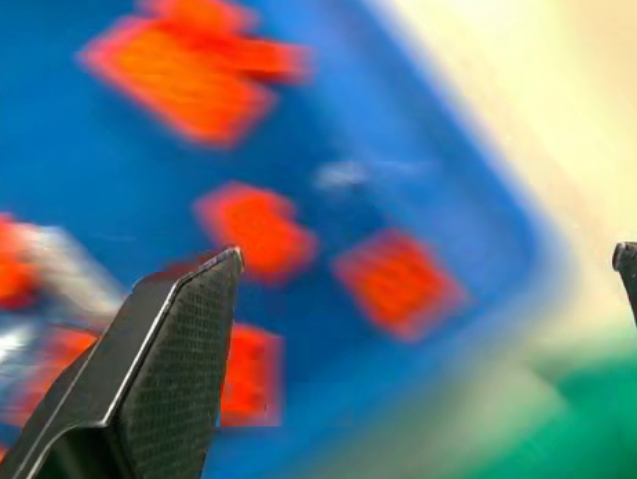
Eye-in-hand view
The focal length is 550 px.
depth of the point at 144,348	3 inches
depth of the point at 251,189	8 inches
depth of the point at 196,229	8 inches
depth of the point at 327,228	8 inches
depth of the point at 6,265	7 inches
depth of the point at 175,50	9 inches
